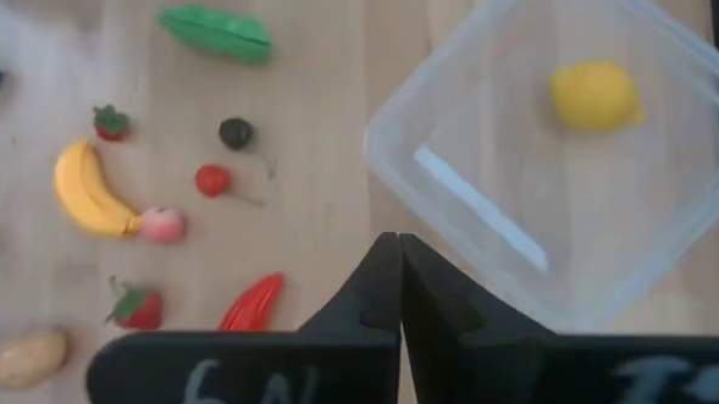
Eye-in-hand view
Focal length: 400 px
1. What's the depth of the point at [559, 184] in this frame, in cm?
It's 28.0 centimeters away.
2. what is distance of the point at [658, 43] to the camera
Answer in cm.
It's about 27.1 centimeters away.
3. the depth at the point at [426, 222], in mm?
It's 295 millimeters away.
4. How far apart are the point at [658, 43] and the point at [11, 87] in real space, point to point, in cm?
Looks like 53.6 centimeters.
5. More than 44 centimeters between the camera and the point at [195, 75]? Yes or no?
No
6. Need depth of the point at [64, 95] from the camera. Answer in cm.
Its depth is about 35.0 centimeters.
